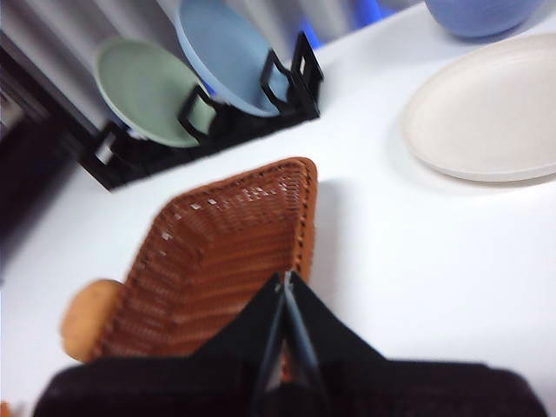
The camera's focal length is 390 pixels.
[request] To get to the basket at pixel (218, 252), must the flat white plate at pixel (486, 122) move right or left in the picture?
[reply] Left
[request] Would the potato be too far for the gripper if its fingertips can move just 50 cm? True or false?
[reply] False
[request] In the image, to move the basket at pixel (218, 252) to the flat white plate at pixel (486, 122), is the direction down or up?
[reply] Up
